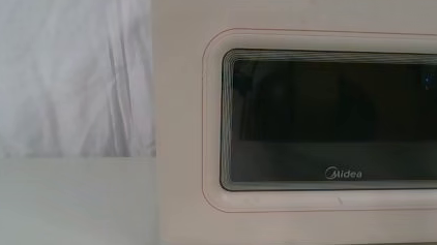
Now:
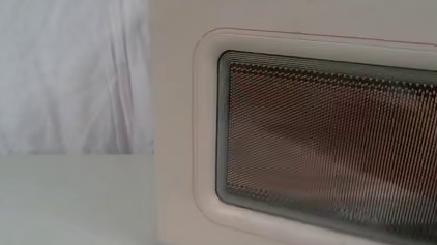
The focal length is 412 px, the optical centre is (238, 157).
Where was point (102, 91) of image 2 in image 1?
[100, 94]
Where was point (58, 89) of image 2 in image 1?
[56, 92]
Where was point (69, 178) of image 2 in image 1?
[68, 181]
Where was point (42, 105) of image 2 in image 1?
[40, 109]
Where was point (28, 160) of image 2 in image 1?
[26, 164]
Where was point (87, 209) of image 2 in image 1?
[86, 212]
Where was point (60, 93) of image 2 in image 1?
[58, 96]
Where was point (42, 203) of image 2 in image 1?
[41, 206]
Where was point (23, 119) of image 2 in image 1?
[21, 122]
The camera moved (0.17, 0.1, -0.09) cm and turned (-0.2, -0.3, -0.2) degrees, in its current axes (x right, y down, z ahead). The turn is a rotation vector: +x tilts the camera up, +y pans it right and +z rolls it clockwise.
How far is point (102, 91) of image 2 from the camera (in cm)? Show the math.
Match in image 1: (100, 94)
Lens distortion: small
Corrected for the turn = (100, 94) rotated by (0.2, 0.3, 0.2) degrees = (103, 92)
Disparity in x = 103 - 102 = 1 px, too small to triangulate
Depth: about 67.1 cm
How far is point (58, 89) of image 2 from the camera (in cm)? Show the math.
Match in image 1: (56, 92)
Lens distortion: small
Corrected for the turn = (56, 92) rotated by (0.2, 0.3, 0.2) degrees = (59, 90)
Disparity in x = 59 - 58 = 1 px, too small to triangulate
Depth: about 66.3 cm
